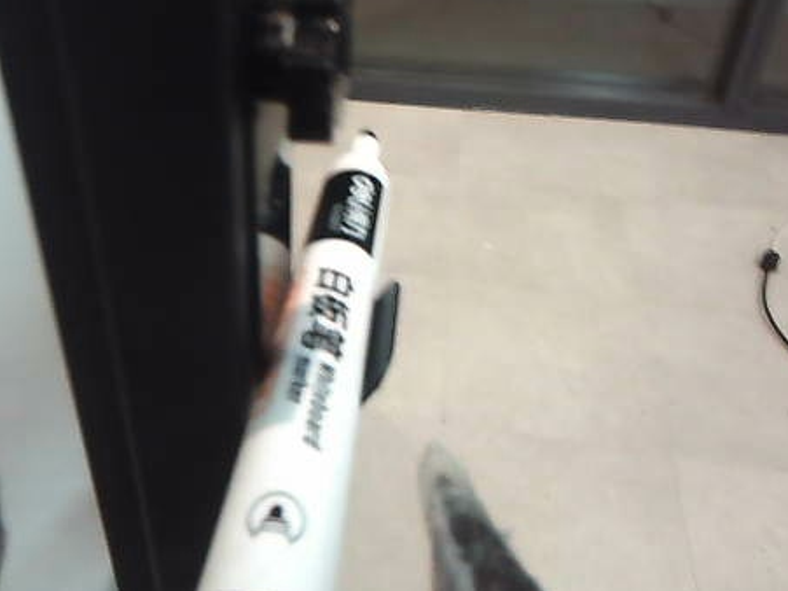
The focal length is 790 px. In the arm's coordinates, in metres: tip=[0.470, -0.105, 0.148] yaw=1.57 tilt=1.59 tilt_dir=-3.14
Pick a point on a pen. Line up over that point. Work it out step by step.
Pen: pixel (315, 392)
Going straight down, the gripper lands at: (213, 491)
Offset right in the image ≈ 0.012 m
Offset up in the image ≈ 0.016 m
Image right, in the arm's axes = (cos(yaw), sin(yaw)) = (cos(1.57), sin(1.57)) = (0.001, 1.000)
Image up, in the arm's axes = (-sin(yaw), cos(yaw)) = (-1.000, 0.001)
Move = offset right × image right + offset up × image up = 0.012 × (0.001, 1.000) + 0.016 × (-1.000, 0.001) = (-0.016, 0.012) m
Target = tip + move = (0.470, -0.105) + (-0.016, 0.012) = (0.454, -0.093) m
Length of the move = √((-0.016)² + 0.012²) = 0.02000 m
Lined up before moving (within 0.02 m)? 0.02000 ≥ 0.02, so no
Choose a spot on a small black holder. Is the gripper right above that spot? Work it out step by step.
Small black holder: pixel (381, 340)
Going straight down, the gripper lands at: (213, 491)
Offset right in the image ≈ 0.024 m
Offset up in the image ≈ 0.039 m
Image right, in the arm's axes = (cos(yaw), sin(yaw)) = (cos(1.57), sin(1.57)) = (0.001, 1.000)
Image up, in the arm's axes = (-sin(yaw), cos(yaw)) = (-1.000, 0.001)
Move = offset right × image right + offset up × image up = 0.024 × (0.001, 1.000) + 0.039 × (-1.000, 0.001) = (-0.039, 0.024) m
Target = tip + move = (0.470, -0.105) + (-0.039, 0.024) = (0.431, -0.081) m
Length of the move = √((-0.039)² + 0.024²) = 0.046 m
Lined up (within 0.02 m)? 0.046 ≥ 0.02, so no
